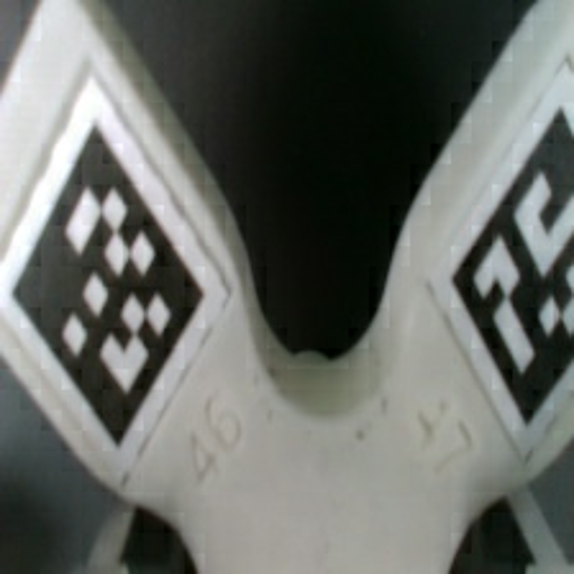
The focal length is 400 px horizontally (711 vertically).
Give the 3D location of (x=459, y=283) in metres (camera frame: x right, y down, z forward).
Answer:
(0.026, 0.000, 0.061)

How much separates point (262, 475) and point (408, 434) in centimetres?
2.4

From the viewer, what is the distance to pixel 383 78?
0.098m

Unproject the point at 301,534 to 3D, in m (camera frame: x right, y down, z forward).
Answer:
(0.002, 0.024, 0.070)

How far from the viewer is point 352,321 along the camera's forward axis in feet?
0.355

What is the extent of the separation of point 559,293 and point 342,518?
0.040 metres

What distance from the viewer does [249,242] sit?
10.4cm

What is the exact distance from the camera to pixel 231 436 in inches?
2.60

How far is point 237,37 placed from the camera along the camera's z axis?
0.313ft

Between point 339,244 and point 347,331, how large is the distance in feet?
0.045

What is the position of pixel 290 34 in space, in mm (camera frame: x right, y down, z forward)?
(0, -33, 96)

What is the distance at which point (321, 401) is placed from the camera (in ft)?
0.228

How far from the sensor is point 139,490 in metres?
0.067

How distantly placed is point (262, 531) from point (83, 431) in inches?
1.20

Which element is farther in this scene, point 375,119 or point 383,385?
point 375,119

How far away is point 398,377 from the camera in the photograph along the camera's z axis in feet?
0.212

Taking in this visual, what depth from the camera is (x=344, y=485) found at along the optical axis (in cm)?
6.8

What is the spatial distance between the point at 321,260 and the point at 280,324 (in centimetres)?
1.5

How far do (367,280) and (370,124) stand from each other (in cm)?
2.3

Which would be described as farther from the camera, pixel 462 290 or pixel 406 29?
pixel 406 29
